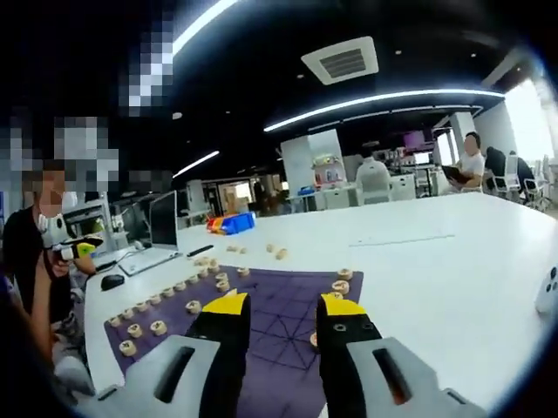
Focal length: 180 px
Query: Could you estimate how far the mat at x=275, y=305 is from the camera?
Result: 0.26 meters
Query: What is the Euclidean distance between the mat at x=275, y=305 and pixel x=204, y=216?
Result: 5.90 meters
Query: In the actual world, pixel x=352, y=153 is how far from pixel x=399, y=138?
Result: 1.71 meters
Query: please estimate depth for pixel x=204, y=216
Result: 5.59 meters
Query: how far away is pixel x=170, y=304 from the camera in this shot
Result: 0.28 meters
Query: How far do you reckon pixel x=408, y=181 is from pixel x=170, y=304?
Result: 3.25 meters
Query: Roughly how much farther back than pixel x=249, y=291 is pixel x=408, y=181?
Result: 2.17 meters
